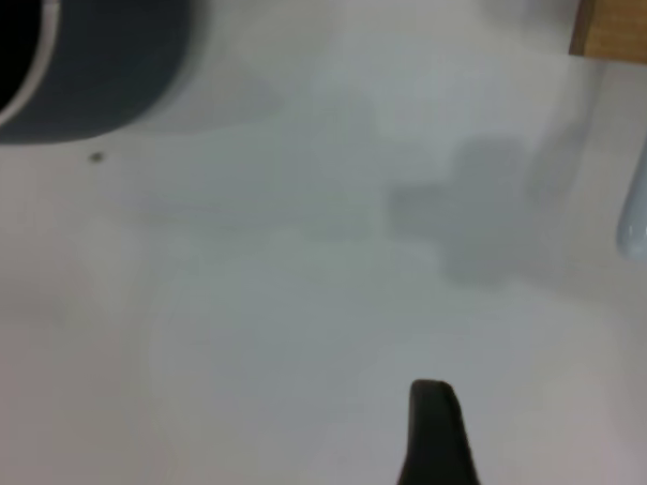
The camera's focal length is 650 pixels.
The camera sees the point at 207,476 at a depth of 319 millimetres.
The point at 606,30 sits 210 millimetres from the camera.
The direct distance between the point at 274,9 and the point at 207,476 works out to 219 millimetres.
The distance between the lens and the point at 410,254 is 272 millimetres.
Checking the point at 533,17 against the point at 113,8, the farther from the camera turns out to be the point at 533,17.
